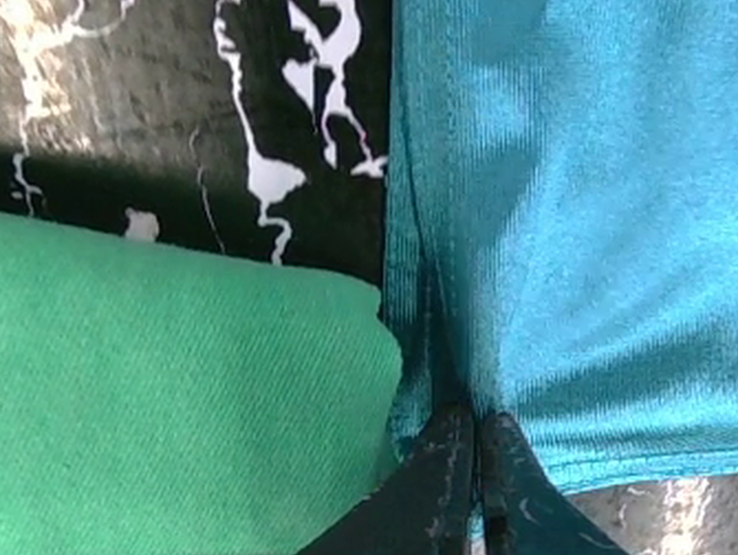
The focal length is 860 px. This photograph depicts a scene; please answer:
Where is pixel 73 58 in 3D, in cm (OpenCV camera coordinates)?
(-3.8, -2.9, 12.1)

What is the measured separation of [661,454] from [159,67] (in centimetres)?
11.2

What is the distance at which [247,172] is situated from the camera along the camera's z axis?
0.130 m

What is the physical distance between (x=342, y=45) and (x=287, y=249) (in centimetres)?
3.3

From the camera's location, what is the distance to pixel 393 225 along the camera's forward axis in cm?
13.6

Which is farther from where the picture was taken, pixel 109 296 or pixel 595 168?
pixel 595 168

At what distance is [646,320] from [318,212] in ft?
0.197

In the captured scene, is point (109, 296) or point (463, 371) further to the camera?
point (463, 371)

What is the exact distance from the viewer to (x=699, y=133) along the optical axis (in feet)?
0.442

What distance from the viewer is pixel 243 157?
0.129 meters

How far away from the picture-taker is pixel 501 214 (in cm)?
13.7

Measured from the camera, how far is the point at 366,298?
5.29 inches

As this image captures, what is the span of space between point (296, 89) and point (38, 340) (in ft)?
0.157

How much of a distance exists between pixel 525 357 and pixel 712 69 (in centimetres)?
5.7

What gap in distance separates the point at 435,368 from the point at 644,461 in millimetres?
48

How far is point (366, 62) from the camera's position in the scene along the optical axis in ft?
0.409

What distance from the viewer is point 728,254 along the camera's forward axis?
0.143 meters

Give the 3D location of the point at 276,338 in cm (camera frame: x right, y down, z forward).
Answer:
(-1.3, 0.9, 12.8)

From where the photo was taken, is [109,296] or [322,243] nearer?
[109,296]

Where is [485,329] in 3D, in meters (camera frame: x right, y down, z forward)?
(0.020, 0.009, 0.145)

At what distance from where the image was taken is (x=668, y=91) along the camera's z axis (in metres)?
0.132
